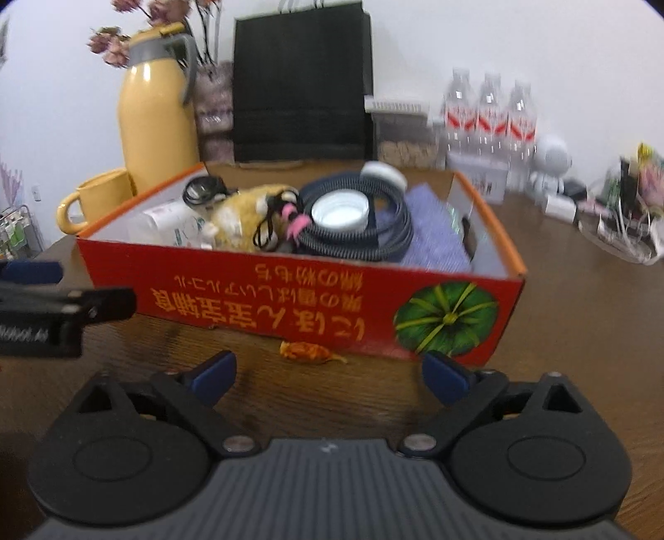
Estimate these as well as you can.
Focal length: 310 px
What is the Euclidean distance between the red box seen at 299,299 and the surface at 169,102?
Around 43 cm.
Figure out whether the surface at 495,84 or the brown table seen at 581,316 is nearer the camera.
The brown table seen at 581,316.
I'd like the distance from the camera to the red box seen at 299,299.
Around 17 cm.
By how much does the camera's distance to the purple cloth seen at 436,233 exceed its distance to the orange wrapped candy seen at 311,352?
Around 4 cm.
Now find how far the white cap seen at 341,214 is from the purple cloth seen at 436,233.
Around 7 cm.
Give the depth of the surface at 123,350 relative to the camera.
Around 19 cm.
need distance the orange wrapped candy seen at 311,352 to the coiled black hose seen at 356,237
Around 8 cm.
